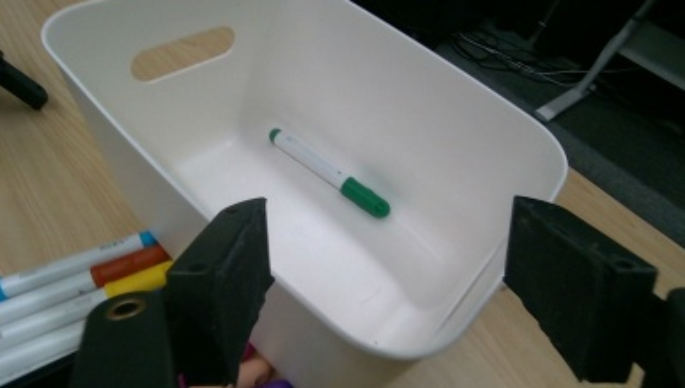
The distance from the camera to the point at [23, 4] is 44.3 cm.
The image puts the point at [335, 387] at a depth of 18.2 cm.
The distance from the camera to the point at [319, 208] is 33.7 cm.
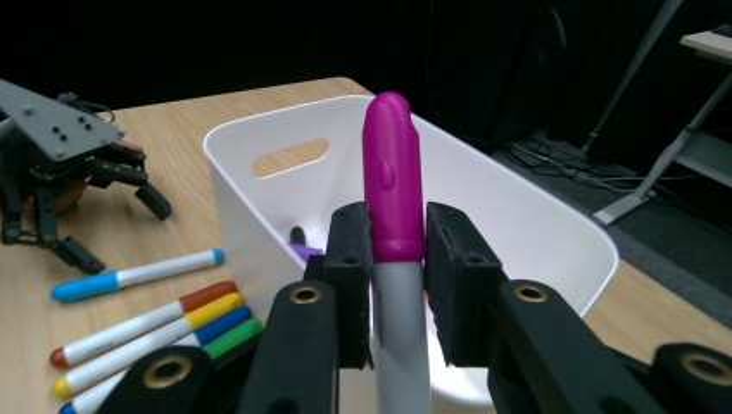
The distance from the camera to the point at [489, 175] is 30.1 cm.
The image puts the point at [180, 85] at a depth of 110.2 cm.
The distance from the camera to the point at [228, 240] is 29.6 cm.
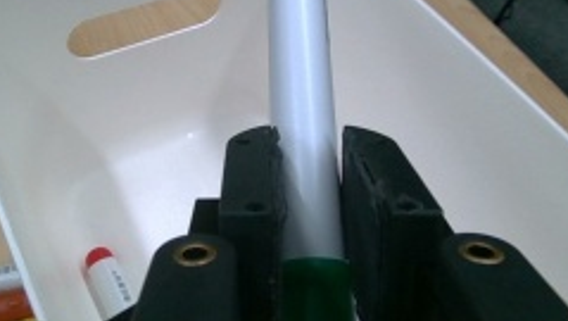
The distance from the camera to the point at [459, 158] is 23.9 cm.
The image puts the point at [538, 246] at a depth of 22.0 cm.
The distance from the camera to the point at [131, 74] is 27.6 cm.
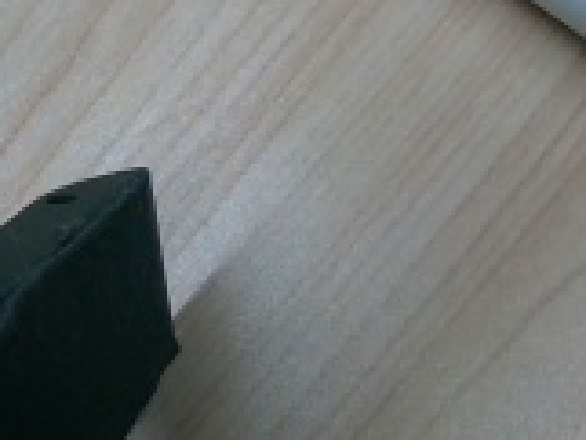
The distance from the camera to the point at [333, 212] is 10.8 cm.
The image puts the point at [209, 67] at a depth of 12.1 cm.
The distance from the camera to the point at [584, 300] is 9.6 cm.
